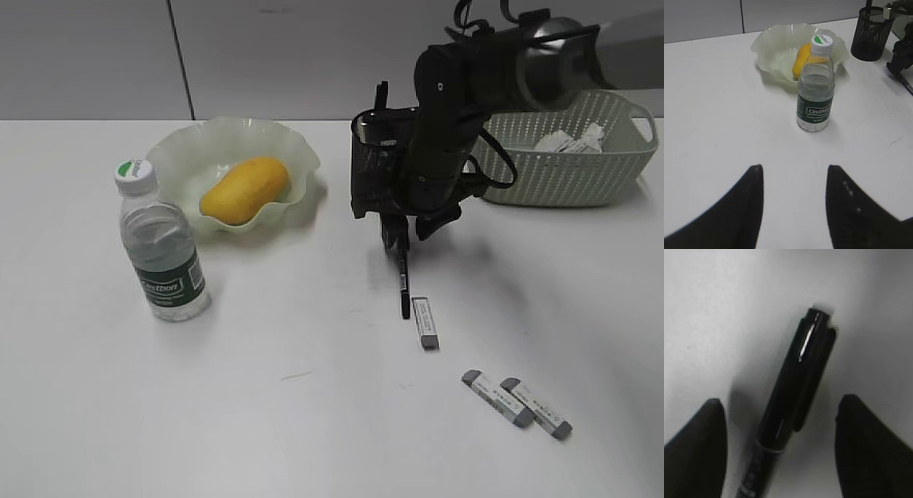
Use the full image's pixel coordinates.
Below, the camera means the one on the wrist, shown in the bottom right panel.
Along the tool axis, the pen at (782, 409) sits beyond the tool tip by 0.6 centimeters.
